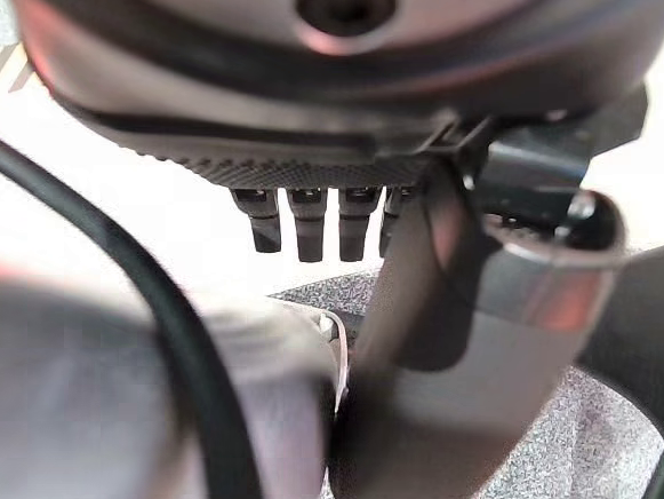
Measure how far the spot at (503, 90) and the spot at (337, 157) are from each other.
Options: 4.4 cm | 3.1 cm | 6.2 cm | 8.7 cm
3.1 cm

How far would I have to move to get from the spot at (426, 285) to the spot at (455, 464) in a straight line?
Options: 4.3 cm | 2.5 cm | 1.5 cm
4.3 cm

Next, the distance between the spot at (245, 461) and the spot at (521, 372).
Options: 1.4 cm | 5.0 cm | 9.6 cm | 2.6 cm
5.0 cm

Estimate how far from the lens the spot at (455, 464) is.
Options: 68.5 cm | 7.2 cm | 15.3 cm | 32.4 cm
7.2 cm

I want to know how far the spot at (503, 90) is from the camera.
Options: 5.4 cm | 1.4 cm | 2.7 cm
5.4 cm

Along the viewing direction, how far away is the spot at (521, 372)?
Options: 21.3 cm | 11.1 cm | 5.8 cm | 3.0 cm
5.8 cm

